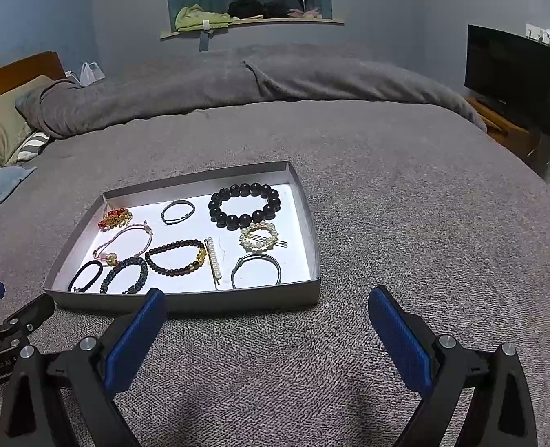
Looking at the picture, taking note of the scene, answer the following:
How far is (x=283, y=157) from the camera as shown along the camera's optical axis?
403mm

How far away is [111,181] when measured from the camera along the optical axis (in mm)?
410

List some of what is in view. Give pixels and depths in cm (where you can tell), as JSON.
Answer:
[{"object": "black beaded bracelet", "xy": [244, 205]}, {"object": "shallow grey cardboard tray", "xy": [186, 301], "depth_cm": 18.5}]

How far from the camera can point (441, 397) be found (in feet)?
0.141

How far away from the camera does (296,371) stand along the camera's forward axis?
0.157 meters

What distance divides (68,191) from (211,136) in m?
0.347

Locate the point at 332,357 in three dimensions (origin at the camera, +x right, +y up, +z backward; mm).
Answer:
(43, -98, -162)

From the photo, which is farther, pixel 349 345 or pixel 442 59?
pixel 442 59

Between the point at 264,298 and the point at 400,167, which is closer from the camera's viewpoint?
the point at 264,298

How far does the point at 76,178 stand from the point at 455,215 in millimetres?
726

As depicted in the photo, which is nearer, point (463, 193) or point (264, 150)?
point (463, 193)

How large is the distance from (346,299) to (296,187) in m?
0.152

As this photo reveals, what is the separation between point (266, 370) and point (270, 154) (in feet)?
1.121

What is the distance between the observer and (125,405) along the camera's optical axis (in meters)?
0.131

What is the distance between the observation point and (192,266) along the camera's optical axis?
0.241 metres

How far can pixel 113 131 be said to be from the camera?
0.652m

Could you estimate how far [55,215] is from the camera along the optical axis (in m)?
0.343

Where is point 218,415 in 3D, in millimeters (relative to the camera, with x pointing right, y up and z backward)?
(-37, -133, -133)
